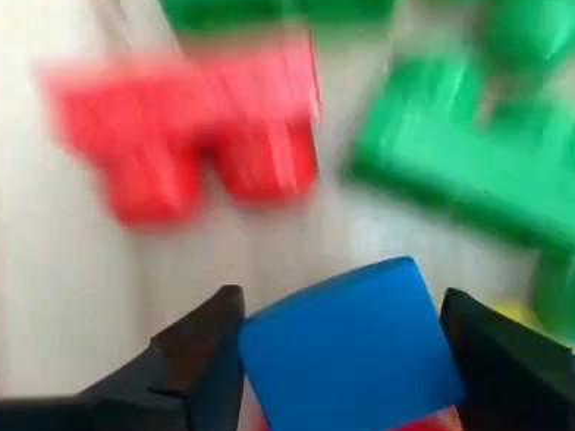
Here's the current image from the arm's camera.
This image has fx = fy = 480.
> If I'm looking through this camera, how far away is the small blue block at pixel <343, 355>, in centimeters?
Roughly 8.4 centimeters from the viewpoint.
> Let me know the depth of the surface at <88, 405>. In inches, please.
The camera is 1.4 inches from the surface at <88, 405>.
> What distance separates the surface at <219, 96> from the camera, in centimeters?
Estimated at 11.4 centimeters.
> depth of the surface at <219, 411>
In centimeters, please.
I'd estimate 6.9 centimeters.
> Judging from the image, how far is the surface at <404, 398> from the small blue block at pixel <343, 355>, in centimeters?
It's about 1.3 centimeters.
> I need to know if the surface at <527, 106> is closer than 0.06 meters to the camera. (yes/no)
No
